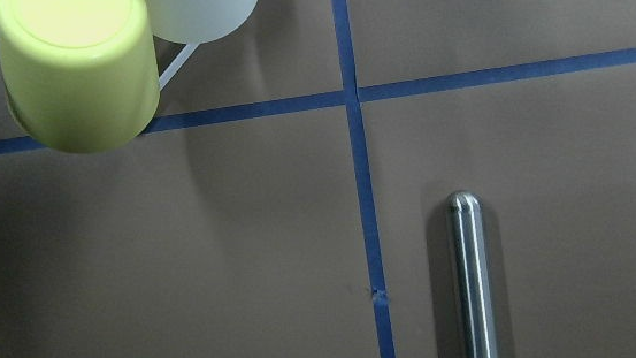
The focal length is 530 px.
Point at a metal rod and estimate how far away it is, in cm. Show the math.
Position in the image: (464, 207)
Edge pixels: (463, 305), (491, 301)
Size in pixels = sqrt((491 - 463)**2 + (305 - 301)**2) = 28 px
True size ~ 1.8 cm
Depth = focal length * true size / size in pixels = 530 * 1.8 / 28 = 34.1 cm
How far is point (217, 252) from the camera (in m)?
0.361
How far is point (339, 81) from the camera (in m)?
0.356
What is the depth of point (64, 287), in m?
0.367
